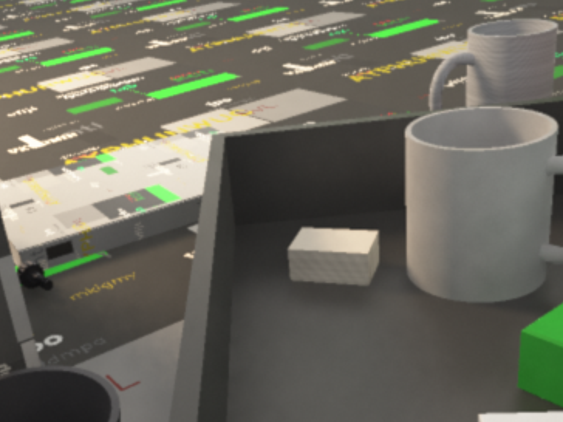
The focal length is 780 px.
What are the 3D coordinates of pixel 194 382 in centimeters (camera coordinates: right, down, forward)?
(-3.3, 6.5, 29.2)

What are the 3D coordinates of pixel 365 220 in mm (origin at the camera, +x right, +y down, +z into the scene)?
(63, 7, 599)

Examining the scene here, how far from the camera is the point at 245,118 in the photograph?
2.960ft

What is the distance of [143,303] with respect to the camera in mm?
511

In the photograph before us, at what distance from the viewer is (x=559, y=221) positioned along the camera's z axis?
0.568 meters

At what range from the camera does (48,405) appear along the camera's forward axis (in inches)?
11.90

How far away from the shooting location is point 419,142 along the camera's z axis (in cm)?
45.9

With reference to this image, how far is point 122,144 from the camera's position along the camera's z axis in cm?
85.4

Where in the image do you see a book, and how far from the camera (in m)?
(105,200), 0.638 m

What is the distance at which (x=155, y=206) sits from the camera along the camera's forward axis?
0.615 meters

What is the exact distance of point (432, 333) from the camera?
44.6 cm
